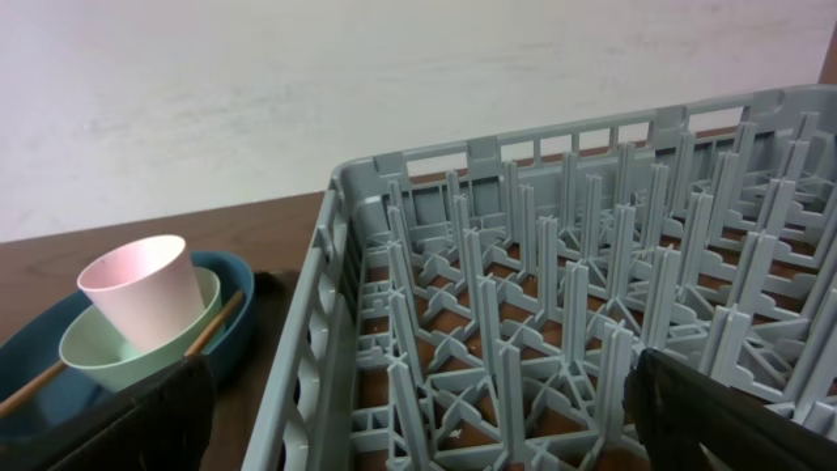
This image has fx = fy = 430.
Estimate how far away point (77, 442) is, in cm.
5.7
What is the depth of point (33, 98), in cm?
56.0
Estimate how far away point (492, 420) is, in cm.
25.8
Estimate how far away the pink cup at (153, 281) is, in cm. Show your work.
Physical size ≈ 7.5 cm
Edge pixels: (110, 321), (187, 251)
Size in the image = sqrt((187 - 110)^2 + (321 - 251)^2) = 104 px
Depth = focal length * physical size / size in the image = 430 * 7.5 / 104 = 31.0 cm
